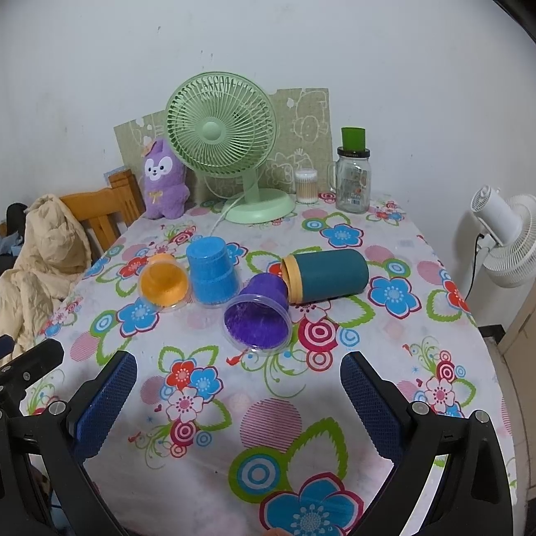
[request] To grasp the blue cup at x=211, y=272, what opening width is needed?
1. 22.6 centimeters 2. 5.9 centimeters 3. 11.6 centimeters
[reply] 2
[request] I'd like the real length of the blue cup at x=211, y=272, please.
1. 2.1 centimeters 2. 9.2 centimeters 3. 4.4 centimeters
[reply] 2
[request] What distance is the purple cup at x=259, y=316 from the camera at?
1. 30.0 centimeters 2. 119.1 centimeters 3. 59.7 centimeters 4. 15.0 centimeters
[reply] 1
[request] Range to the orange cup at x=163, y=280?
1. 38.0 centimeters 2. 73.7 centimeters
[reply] 1
